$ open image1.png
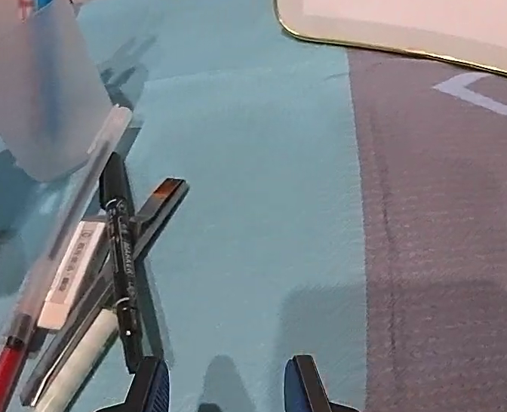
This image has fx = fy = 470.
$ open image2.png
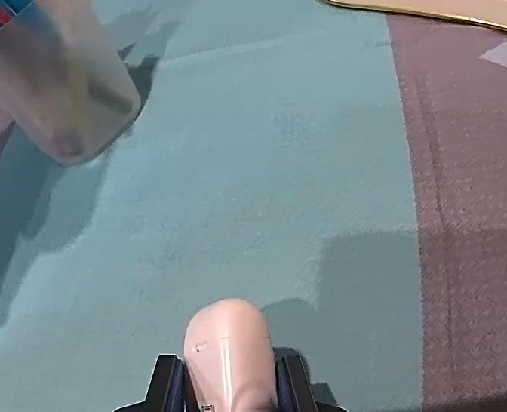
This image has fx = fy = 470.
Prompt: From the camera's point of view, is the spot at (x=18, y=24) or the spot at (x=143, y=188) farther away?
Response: the spot at (x=143, y=188)

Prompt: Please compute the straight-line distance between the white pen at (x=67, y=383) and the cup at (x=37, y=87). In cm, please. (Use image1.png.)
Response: 14.9 centimeters

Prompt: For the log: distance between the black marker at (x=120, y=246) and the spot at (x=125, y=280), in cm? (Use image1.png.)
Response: 1.8 centimeters

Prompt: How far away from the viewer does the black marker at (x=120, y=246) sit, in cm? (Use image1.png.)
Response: 19.4 centimeters

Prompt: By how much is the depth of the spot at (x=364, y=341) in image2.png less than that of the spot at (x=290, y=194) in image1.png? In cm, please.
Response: 5.8 centimeters

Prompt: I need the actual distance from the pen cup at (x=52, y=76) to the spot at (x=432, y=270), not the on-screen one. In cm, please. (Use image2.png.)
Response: 19.1 centimeters

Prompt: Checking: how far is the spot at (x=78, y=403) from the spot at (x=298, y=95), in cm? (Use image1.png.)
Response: 19.6 centimeters

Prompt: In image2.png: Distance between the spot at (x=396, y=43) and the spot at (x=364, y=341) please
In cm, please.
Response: 16.8 centimeters

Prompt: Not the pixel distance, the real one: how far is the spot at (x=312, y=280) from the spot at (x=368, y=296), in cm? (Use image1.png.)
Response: 2.3 centimeters

